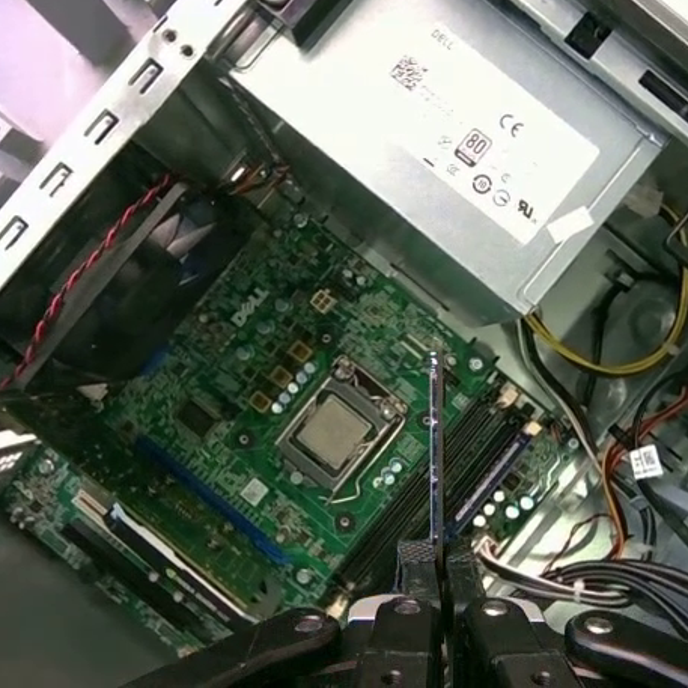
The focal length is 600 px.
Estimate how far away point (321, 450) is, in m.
0.338
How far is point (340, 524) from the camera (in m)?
0.342
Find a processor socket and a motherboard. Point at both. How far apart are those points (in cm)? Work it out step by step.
Processor socket: at (350, 420), depth ≈ 33.9 cm
Motherboard: at (252, 473), depth ≈ 34.3 cm
Gap across the image ≈ 6.5 cm
Depth gap = 34.3 − 33.9 = 0.4 cm
Straight-line distance = √(gap across the image² + depth gap²) = √(6.5² + 0.4²) = 6.5 cm
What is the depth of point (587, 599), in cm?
27.6
